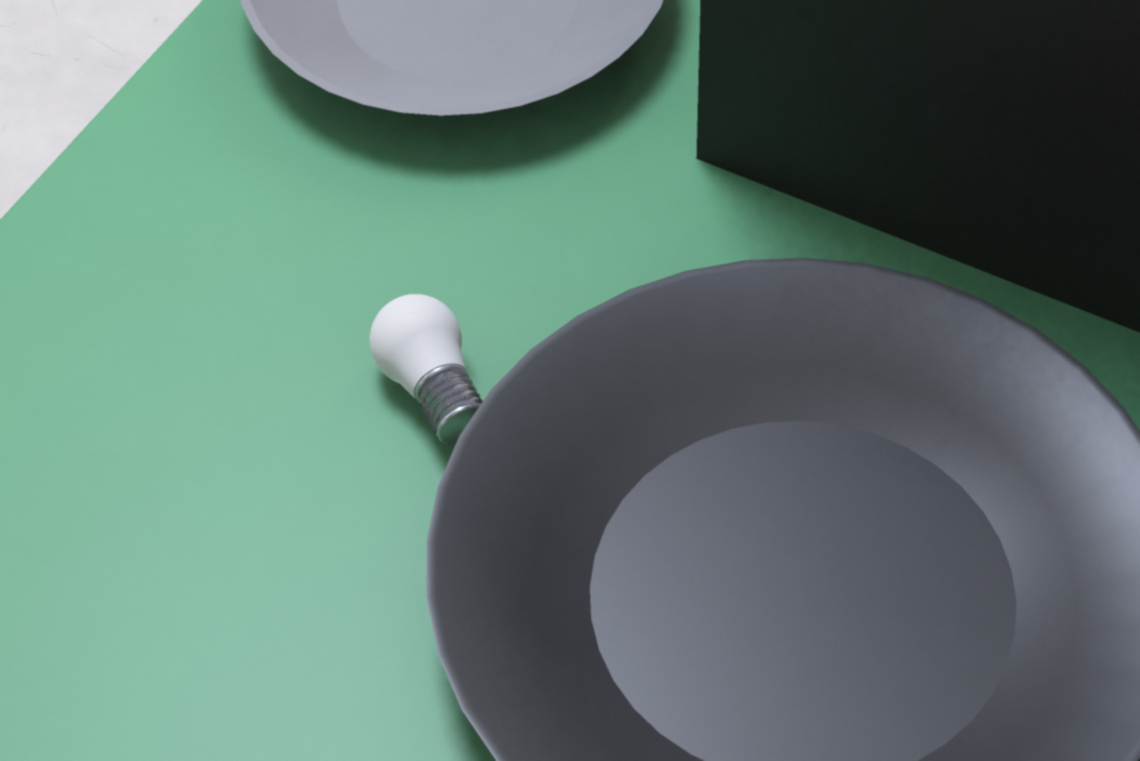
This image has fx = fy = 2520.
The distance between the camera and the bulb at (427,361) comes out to 0.728 m.
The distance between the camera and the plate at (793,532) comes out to 0.712 m.
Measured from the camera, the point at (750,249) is 0.779 m away.
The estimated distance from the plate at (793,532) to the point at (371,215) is 0.176 m.
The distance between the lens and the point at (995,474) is 0.718 m.
